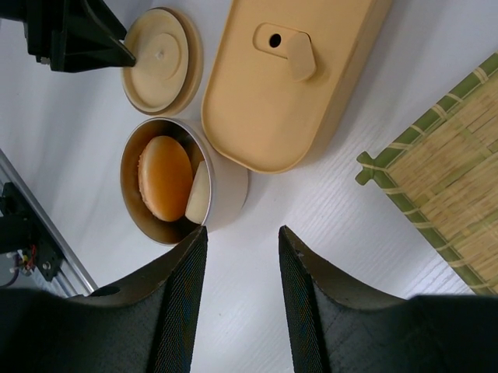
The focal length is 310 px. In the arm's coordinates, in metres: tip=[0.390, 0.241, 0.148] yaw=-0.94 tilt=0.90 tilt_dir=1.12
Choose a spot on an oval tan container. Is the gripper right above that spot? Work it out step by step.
Oval tan container: at (229, 182)
Going straight down, the gripper lands at: (319, 199)
Offset right in the image ~ -0.067 m
Offset up in the image ~ 0.014 m
Image right, in the arm's axes = (cos(yaw), sin(yaw)) = (cos(-0.94), sin(-0.94)) = (0.590, -0.808)
Image up, in the arm's axes = (-sin(yaw), cos(yaw)) = (0.808, 0.590)
Move = offset right * image right + offset up * image up = -0.067 * (0.590, -0.808) + 0.014 * (0.808, 0.590) = (-0.028, 0.062) m
Goal = tip + move = (0.390, 0.241) + (-0.028, 0.062) = (0.362, 0.303) m
Distance to move = sqrt((-0.028)**2 + 0.062**2) = 0.068 m
Lined up (within 0.02 m)? 0.068 >= 0.02, so no
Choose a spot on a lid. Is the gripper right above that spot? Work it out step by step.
Lid: at (161, 85)
Going straight down, the gripper lands at: (319, 199)
Offset right in the image ~ -0.176 m
Offset up in the image ~ 0.112 m
Image right, in the arm's axes = (cos(yaw), sin(yaw)) = (cos(-0.94), sin(-0.94)) = (0.590, -0.808)
Image up, in the arm's axes = (-sin(yaw), cos(yaw)) = (0.808, 0.590)
Move = offset right * image right + offset up * image up = -0.176 * (0.590, -0.808) + 0.112 * (0.808, 0.590) = (-0.013, 0.208) m
Goal = tip + move = (0.390, 0.241) + (-0.013, 0.208) = (0.377, 0.449) m
Distance to move = sqrt((-0.013)**2 + 0.208**2) = 0.208 m
Lined up (within 0.02 m)? 0.208 >= 0.02, so no
